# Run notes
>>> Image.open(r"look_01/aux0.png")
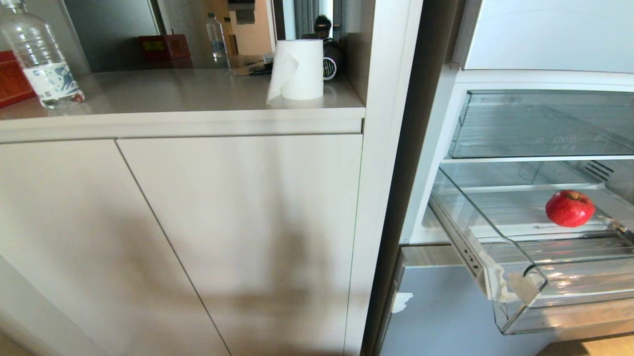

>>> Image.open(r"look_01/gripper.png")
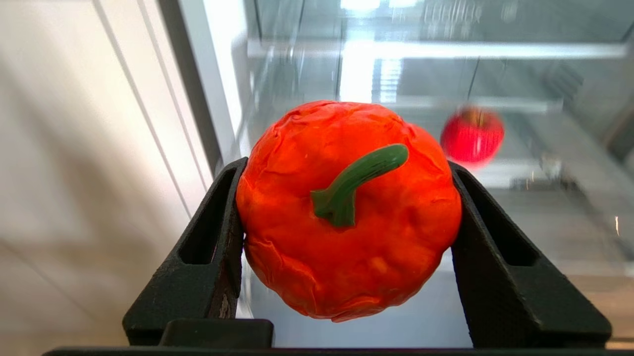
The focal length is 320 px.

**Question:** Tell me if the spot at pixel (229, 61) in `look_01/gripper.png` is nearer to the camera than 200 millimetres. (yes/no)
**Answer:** No.

